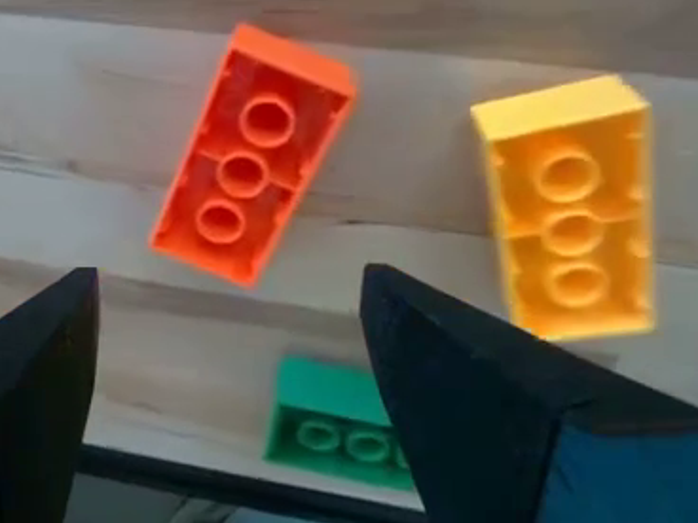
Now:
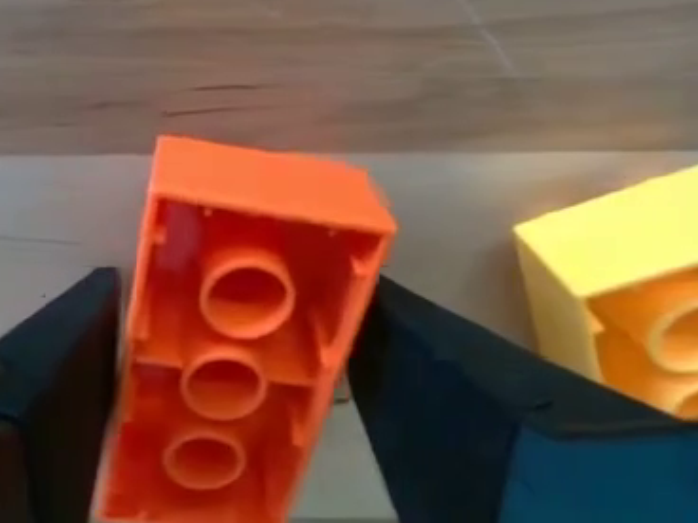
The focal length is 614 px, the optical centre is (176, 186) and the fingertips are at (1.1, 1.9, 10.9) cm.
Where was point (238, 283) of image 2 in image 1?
[264, 112]
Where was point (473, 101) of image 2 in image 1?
[451, 22]
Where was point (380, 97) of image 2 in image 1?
[391, 13]
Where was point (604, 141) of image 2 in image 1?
[538, 56]
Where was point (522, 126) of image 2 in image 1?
[483, 40]
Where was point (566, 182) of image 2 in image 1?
[514, 83]
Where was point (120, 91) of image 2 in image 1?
out of view
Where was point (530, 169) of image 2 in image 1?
[488, 71]
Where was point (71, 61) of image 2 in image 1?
out of view
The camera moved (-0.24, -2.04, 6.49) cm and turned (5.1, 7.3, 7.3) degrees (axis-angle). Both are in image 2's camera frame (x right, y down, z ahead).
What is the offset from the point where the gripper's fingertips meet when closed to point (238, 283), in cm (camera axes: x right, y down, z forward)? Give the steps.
Same point in image 1: (264, 112)
Lens distortion: small
Corrected for the turn = (264, 112) rotated by (-5.1, -7.3, -7.3) degrees = (179, 162)
Shift in y = 162 − 283 = -121 px
Pixels from centre = 162 − 186 = -24 px
Depth = (focal length × move down − pixels from centre × move ahead) ÷ shift = (614 × (-2.04) − (-24) × 6.49) ÷ (-121) = (-1252.56 − (-155.76)) ÷ (-121) = -1096.8 ÷ (-121) = 9.1 cm
Right of the camera = (x − centre x) × depth ÷ focal length = (238 − 176) × 9.1 ÷ 614 = 0.9 cm
Down from the camera = (y − centre y) × depth ÷ focal length = (283 − 186) × 9.1 ÷ 614 = 1.4 cm
From the fingertips = (right, down, depth) − fingertips = (0.9, 1.4, 9.1) − (1.1, 1.9, 10.9) = (-0.2, -0.5, -1.8) cm
Between the fingers? maybe
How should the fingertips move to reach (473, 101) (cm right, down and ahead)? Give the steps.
Same point in image 1: (451, 22)
Lens distortion: small
Corrected for the turn = (451, 22) rotated by (-5.1, -7.3, -7.3) degrees = (339, 59)
Shift in x = 339 − 473 = -134 px
Pixels from centre = 339 − 176 = 163 px
Depth = (focal length × move right − pixels from centre × move ahead) ÷ shift = (614 × (-0.24) − 163 × 6.49) ÷ (-134) = (-147.36 − 1057.87) ÷ (-134) = -1205.23 ÷ (-134) = 9.0 cm
Right of the camera = (x − centre x) × depth ÷ focal length = (473 − 176) × 9.0 ÷ 614 = 4.4 cm
Down from the camera = (y − centre y) × depth ÷ focal length = (101 − 186) × 9.0 ÷ 614 = -1.2 cm
From the fingertips = (right, down, depth) − fingertips = (4.4, -1.2, 9.0) − (1.1, 1.9, 10.9) = (3.3, -3.1, -1.9) cm
Between the fingers? no
